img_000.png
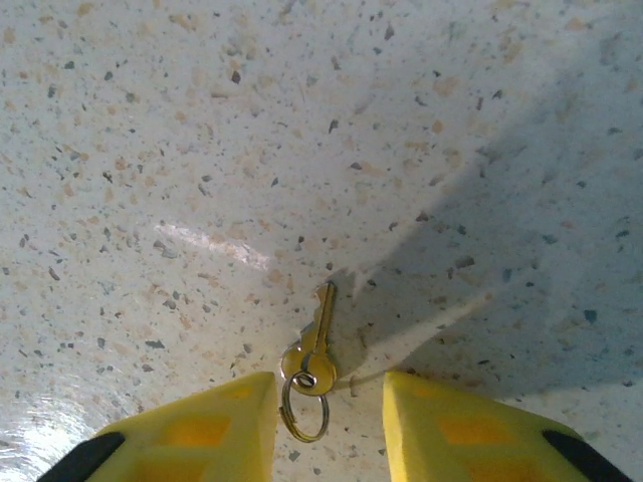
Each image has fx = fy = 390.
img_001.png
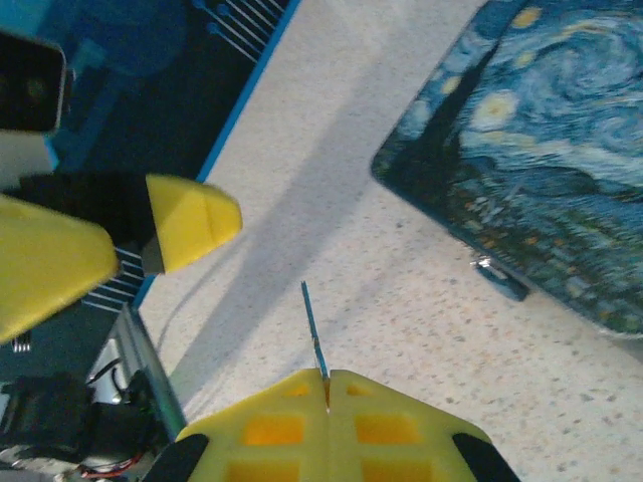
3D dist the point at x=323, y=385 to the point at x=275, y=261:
346mm.
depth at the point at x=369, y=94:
418mm.
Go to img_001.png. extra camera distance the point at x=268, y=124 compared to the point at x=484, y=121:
382mm.
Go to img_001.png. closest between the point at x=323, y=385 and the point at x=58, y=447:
The point at x=323, y=385.
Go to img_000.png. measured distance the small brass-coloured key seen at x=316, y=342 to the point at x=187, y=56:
68mm.
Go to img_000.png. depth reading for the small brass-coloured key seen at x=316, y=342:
92mm.
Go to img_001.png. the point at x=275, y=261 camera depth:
424mm.
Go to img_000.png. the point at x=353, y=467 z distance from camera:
102mm.
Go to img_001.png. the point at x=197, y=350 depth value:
472mm.
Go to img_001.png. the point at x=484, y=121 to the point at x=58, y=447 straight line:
471mm.
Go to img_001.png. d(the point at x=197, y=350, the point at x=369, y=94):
355mm.
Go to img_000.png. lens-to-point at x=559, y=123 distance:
67mm.
